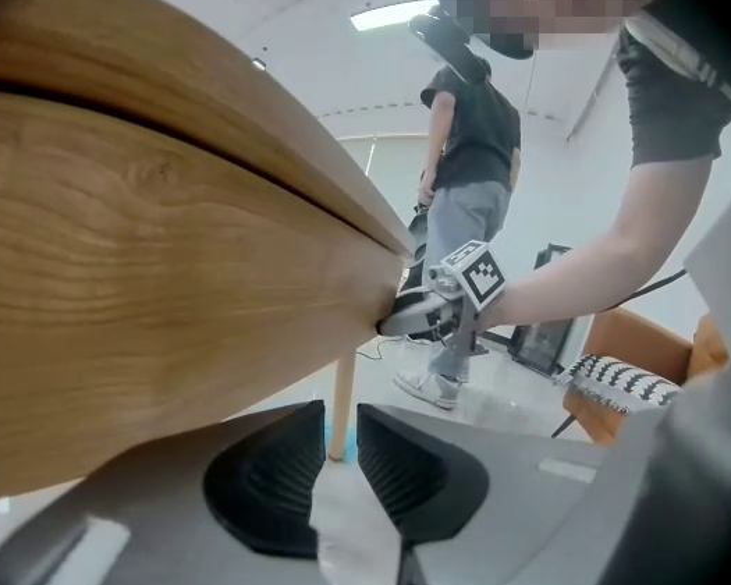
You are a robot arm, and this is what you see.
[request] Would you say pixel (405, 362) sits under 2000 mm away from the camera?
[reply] Yes
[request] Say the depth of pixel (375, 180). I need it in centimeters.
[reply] Approx. 307.3 cm
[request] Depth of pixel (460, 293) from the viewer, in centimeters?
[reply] Approx. 27.7 cm
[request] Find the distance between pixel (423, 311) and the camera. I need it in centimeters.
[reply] Approx. 28.2 cm
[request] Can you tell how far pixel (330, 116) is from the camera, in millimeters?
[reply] Approx. 3071 mm
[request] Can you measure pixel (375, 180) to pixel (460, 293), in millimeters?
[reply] Approx. 3294 mm
